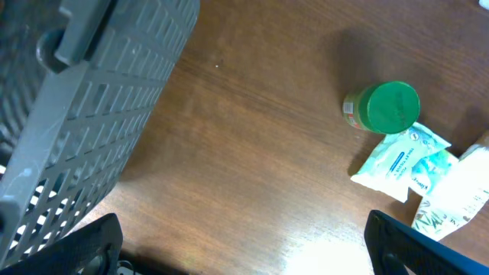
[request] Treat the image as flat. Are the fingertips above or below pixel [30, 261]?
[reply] In the image, the fingertips are above pixel [30, 261].
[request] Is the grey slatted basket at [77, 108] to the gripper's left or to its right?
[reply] Left.
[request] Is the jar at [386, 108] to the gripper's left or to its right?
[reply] Right.
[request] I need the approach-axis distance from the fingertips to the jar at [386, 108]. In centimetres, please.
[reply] Something like 22.0 cm.
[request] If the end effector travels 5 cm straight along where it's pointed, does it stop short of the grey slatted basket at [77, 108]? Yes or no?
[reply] Yes
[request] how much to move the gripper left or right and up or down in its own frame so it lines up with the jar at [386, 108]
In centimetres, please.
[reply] You'd move 17.4 cm to the right and 2.9 cm down.
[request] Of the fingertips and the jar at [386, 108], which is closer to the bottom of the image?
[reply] The fingertips are closer to the bottom edge than the jar at [386, 108].
